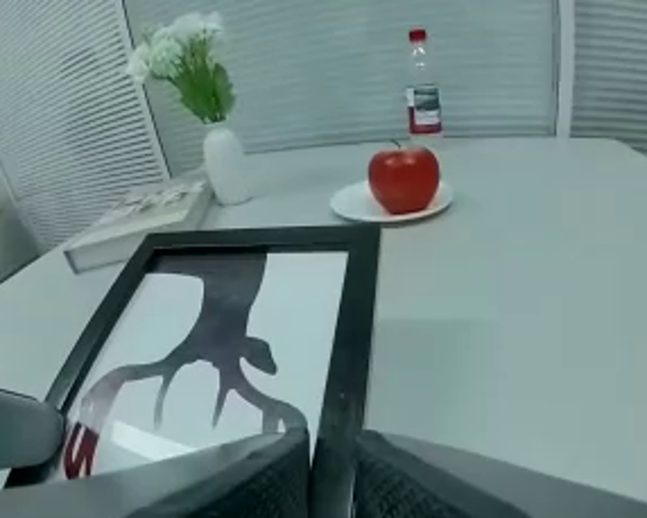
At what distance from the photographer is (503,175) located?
0.46 m

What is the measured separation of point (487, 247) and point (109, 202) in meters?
1.29

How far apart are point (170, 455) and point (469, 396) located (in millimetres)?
149

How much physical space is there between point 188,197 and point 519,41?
715 millimetres

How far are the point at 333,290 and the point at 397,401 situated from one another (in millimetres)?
79

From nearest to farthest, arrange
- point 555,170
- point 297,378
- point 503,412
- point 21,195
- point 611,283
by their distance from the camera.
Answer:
point 297,378, point 503,412, point 611,283, point 555,170, point 21,195

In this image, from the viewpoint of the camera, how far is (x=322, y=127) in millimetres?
816

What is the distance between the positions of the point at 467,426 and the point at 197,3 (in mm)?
1007

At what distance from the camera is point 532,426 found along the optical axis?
0.476 feet

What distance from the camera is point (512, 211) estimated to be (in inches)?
13.94

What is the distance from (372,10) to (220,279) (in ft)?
2.46

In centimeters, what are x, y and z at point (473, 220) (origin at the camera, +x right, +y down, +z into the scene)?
(16.3, -4.2, 35.1)

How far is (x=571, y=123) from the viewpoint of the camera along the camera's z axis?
2.068 ft

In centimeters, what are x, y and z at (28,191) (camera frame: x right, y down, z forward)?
(-135.1, -31.4, 127.7)

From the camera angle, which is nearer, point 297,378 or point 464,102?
point 297,378

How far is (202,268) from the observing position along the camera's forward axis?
171mm

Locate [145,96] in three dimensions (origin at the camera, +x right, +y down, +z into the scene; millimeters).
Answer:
(-523, -480, 893)

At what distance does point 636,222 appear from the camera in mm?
290

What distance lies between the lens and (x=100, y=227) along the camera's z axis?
0.43 metres

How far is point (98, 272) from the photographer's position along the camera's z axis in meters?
0.39

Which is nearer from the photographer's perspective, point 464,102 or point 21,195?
point 464,102

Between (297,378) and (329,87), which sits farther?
(329,87)

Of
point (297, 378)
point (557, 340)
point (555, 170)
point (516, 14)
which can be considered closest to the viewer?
point (297, 378)
